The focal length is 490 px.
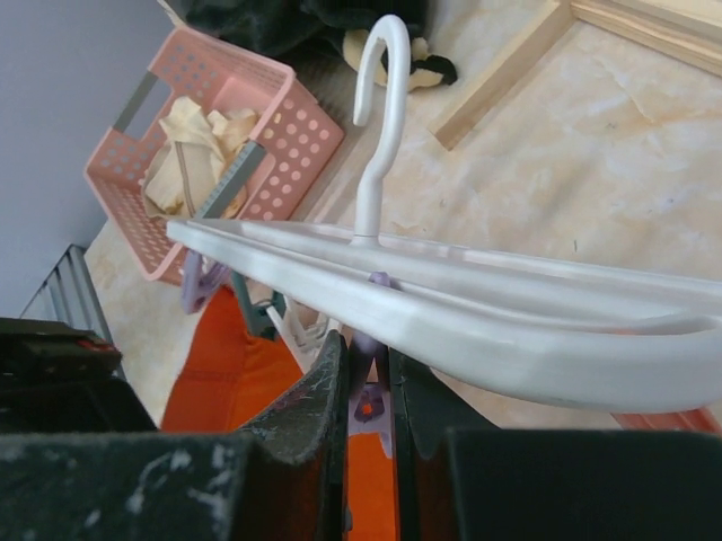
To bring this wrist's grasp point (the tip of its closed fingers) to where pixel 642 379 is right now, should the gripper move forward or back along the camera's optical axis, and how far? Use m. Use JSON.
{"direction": "back", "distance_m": 0.062}

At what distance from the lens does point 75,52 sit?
2.053 feet

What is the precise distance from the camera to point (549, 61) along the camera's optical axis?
34.6 cm

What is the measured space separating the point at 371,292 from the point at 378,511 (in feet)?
0.729

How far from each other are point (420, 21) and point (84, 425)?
39.1 centimetres

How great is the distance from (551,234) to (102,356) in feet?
0.821

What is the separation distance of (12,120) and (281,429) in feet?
2.377

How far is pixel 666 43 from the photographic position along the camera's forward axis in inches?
11.17

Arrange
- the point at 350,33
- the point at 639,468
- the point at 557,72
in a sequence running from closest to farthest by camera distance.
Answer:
1. the point at 639,468
2. the point at 557,72
3. the point at 350,33

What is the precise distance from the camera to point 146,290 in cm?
57.7

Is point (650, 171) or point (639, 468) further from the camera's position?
point (650, 171)

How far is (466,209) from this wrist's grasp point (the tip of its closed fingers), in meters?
0.218

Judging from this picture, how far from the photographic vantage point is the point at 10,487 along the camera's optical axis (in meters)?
0.033

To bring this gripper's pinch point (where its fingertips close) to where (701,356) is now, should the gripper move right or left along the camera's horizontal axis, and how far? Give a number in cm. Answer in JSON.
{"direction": "right", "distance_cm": 6.1}

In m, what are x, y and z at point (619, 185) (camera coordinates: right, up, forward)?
(0.156, 0.051, 0.283)

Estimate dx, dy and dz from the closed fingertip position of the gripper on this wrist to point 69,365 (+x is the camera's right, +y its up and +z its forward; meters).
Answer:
(-0.115, -0.014, 0.040)

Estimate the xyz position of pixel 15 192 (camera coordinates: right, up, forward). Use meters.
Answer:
(-0.461, 0.105, 0.676)

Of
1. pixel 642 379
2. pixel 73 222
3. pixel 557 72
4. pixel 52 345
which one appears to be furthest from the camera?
pixel 73 222

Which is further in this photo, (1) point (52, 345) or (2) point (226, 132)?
(2) point (226, 132)

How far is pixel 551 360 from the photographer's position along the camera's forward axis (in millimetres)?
88

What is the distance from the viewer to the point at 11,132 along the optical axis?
0.637 metres

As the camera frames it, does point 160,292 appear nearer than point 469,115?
No

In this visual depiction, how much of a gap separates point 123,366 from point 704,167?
1.836 feet

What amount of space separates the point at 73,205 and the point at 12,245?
0.096 metres

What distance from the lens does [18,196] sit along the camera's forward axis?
26.80 inches

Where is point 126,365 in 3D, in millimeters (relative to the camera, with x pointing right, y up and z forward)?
(-254, -104, 545)

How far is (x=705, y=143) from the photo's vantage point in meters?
0.261
